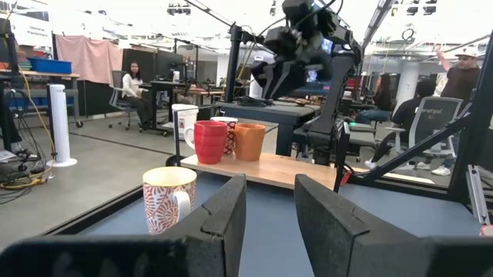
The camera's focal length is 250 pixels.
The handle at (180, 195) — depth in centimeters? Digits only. 36.6
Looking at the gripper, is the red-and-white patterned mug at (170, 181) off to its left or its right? left
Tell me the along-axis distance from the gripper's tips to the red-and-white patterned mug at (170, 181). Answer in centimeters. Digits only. 24.4
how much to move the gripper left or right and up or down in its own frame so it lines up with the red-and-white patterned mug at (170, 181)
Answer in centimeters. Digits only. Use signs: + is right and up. -13.2, -13.4
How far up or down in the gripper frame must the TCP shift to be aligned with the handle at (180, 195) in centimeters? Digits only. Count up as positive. -14.5
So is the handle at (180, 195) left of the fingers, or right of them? left
